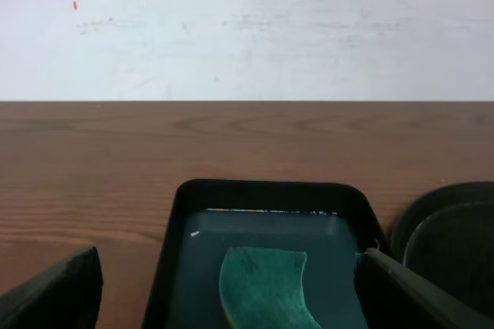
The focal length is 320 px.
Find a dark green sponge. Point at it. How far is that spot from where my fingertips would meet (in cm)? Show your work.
Where the fingertips would meet: pixel (226, 265), depth ≈ 9.5 cm
Dark green sponge: pixel (261, 270), depth ≈ 24.6 cm
Forward = object depth − fingertip depth = 24.6 − 9.5 = 15.1 cm
Right of the fingertips ≈ 2.5 cm
Down from the fingertips ≈ 5.8 cm
Total distance = √(forward² + right² + down²) = √(15.1² + 2.5² + 5.8²) = 16.4 cm
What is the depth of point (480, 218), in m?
0.345
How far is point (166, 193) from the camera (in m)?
0.375
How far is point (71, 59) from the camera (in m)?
0.562
